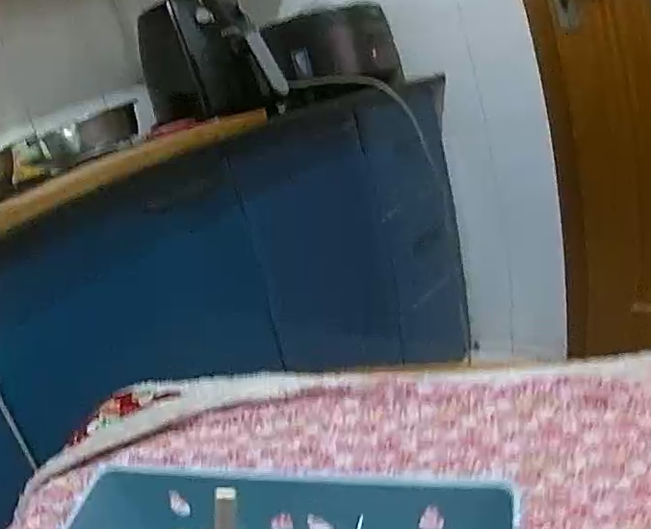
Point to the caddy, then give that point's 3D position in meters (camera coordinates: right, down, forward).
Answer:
(449, 515), at (0.055, 0.101, 0.228)

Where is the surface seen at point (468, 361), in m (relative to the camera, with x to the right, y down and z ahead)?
(0.421, 0.265, 1.684)

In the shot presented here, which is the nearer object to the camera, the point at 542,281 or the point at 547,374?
the point at 547,374

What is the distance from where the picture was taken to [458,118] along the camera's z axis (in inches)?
58.54

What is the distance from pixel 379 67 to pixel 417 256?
1.506 ft

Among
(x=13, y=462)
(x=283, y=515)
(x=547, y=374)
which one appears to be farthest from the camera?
(x=13, y=462)

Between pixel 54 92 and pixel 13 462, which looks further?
pixel 54 92

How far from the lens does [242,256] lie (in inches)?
36.87

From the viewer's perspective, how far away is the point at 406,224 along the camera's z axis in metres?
1.355

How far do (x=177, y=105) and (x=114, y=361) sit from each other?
0.644m

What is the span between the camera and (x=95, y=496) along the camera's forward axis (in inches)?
9.79

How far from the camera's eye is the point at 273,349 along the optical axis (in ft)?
3.290

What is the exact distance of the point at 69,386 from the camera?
2.253 ft

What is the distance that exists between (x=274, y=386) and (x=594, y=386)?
0.272 metres

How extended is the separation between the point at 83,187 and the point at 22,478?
1.233 ft

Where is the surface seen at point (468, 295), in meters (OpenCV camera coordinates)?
(0.408, 0.075, 1.661)

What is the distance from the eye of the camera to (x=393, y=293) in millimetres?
1311

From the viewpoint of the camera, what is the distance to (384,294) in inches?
50.65
